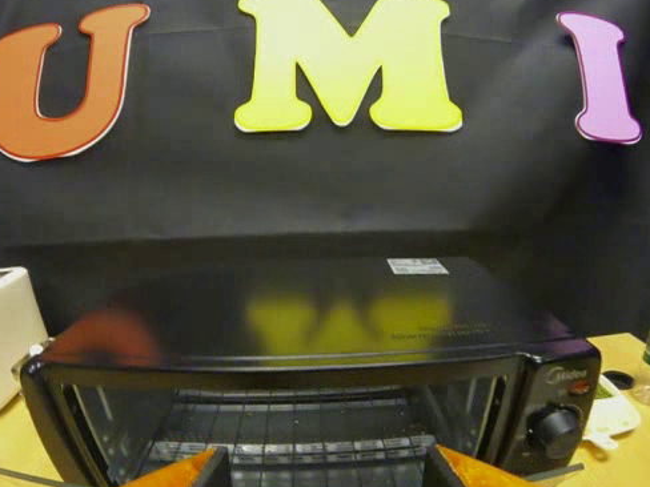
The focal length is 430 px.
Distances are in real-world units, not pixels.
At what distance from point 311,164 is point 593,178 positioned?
452mm

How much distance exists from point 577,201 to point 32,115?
0.872 meters

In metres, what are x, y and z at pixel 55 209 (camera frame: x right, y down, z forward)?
(-0.404, -0.069, 0.547)

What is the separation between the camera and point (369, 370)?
0.174 metres

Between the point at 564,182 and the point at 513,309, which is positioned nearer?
the point at 513,309

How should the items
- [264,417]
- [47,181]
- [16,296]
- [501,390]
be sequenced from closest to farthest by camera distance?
[501,390] → [264,417] → [16,296] → [47,181]

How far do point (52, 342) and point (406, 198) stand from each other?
19.06 inches

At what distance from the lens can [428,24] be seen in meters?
0.570

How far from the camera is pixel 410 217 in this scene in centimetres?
58.2

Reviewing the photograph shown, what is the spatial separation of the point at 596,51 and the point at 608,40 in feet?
0.167

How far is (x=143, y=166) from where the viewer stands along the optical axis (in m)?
0.553

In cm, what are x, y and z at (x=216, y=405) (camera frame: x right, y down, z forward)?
(-10.0, 16.5, 35.1)

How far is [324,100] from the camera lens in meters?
0.565

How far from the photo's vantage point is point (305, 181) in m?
0.570

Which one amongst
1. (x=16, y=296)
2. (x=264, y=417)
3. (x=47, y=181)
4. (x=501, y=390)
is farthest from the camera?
(x=47, y=181)

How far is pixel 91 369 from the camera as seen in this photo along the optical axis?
0.172 metres

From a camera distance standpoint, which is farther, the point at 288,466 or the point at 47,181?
the point at 47,181

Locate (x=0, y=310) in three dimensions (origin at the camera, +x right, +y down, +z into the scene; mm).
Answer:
(-381, 76, 387)

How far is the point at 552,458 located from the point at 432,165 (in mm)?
473

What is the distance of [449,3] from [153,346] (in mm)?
695

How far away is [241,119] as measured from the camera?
0.558 m

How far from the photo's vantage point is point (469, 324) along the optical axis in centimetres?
21.7

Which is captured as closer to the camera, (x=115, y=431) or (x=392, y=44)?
(x=115, y=431)
